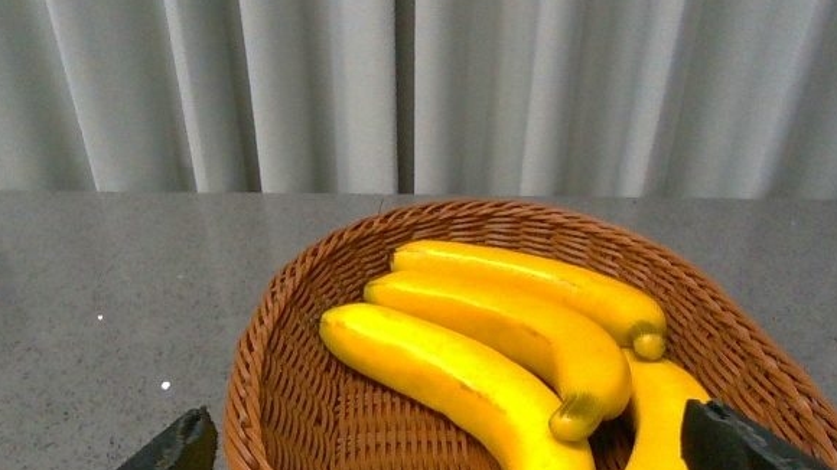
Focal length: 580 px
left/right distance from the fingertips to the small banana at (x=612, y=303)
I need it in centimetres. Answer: Right: 12 cm.
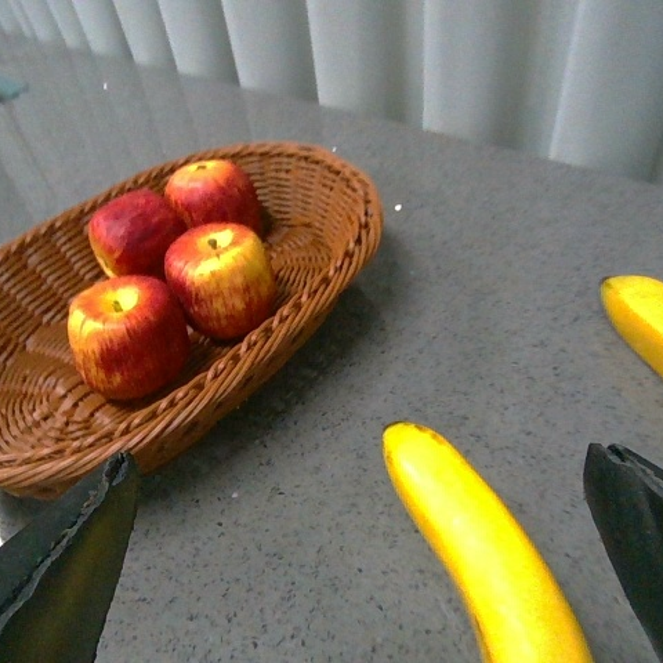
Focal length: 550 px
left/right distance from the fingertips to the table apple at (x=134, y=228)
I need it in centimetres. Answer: Left: 12 cm.
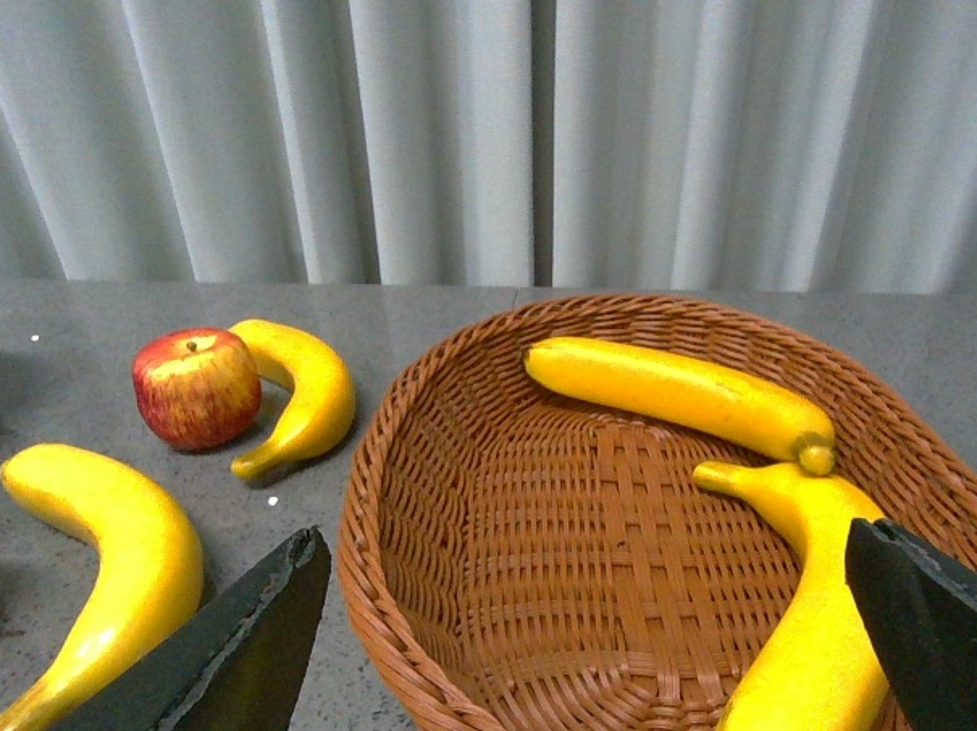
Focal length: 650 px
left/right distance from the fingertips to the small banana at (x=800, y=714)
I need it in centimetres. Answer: Right: 8 cm.
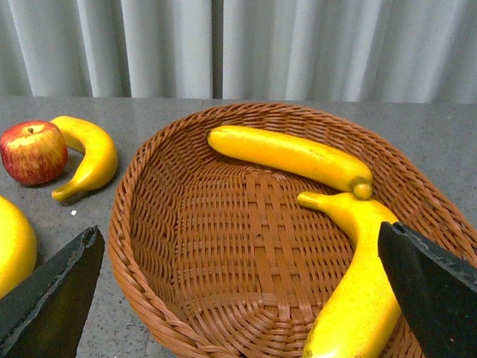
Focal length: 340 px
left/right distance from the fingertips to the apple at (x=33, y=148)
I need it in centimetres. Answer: Left: 19 cm.
